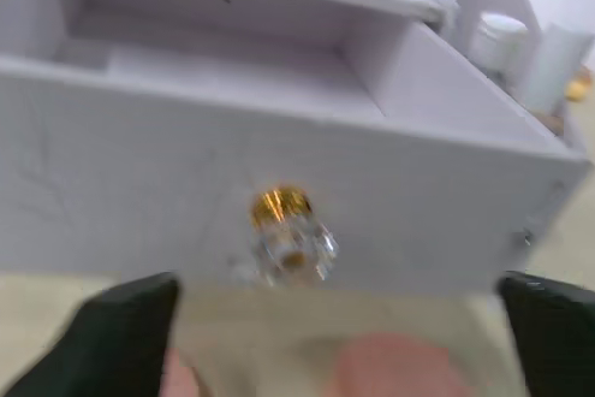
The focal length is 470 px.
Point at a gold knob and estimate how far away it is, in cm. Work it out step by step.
Pixel: (286, 227)
Endpoints: (292, 186), (296, 281)
Apparent size = sqrt((296 - 292)^2 + (281 - 186)^2) = 95 px
Actual size ≈ 2.0 cm
Depth = focal length * actual size / apparent size = 470 * 2.0 / 95 = 9.9 cm
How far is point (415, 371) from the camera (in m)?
0.179
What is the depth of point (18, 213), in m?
0.102
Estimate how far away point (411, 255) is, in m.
0.126
